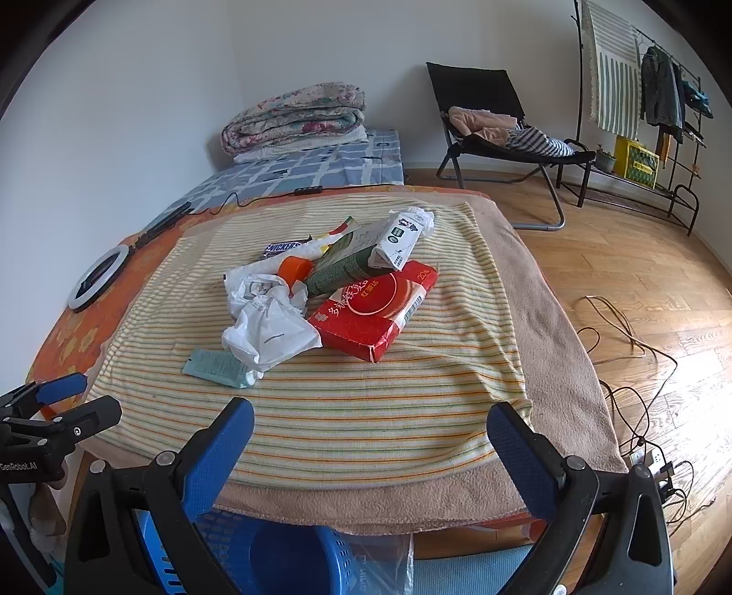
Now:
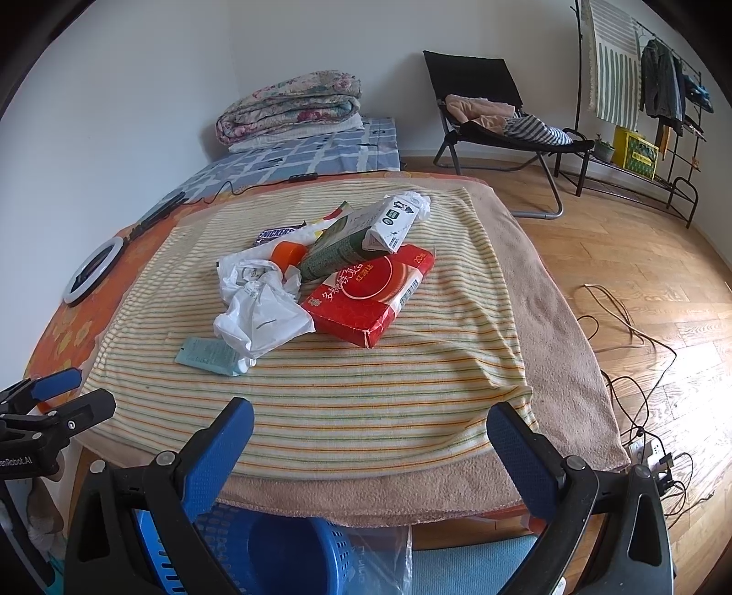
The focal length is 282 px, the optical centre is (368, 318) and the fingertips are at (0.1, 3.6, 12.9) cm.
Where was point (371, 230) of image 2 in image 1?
[376, 248]
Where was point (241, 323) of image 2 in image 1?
[249, 336]
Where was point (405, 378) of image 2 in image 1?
[409, 391]
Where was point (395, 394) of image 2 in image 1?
[399, 407]
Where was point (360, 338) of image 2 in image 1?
[365, 352]
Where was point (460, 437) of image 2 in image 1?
[461, 449]
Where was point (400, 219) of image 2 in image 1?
[404, 237]
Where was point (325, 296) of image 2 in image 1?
[331, 312]
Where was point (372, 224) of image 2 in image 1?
[378, 242]
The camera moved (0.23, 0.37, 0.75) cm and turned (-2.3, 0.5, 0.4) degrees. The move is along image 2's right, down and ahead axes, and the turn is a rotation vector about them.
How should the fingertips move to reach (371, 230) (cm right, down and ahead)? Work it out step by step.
Same point in image 1: (376, 248)
Lens distortion: small
Without the rotation = (376, 248) rotated by (2.3, -0.5, -0.4) degrees = (373, 236)
Disparity in y = 236 - 230 = 6 px, too small to triangulate
Depth by eye ~ 21.4 cm
Right of the camera = (x - centre x) * depth / focal length = (371 - 368) * 21.4 / 282 = 0.2 cm
Down from the camera = (y - centre y) * depth / focal length = (230 - 318) * 21.4 / 282 = -6.7 cm
From the fingertips = (right, down, depth) - fingertips = (0.2, -6.7, 21.4) - (0.1, 3.6, 12.9) = (0.1, -10.3, 8.5) cm
Would the fingertips close on that exact spot? no
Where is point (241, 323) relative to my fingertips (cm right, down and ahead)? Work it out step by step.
Same point in image 1: (249, 336)
Lens distortion: small
Without the rotation = (249, 336) rotated by (2.3, -0.5, -0.4) degrees = (246, 326)
Disparity in x = 246 - 241 = 5 px, too small to triangulate
Depth by eye ~ 22.9 cm
Right of the camera ~ -11.1 cm
Down from the camera ~ 0.5 cm
From the fingertips = (right, down, depth) - fingertips = (-11.1, 0.5, 22.9) - (0.1, 3.6, 12.9) = (-11.2, -3.1, 10.0) cm
Would the fingertips close on that exact spot? no
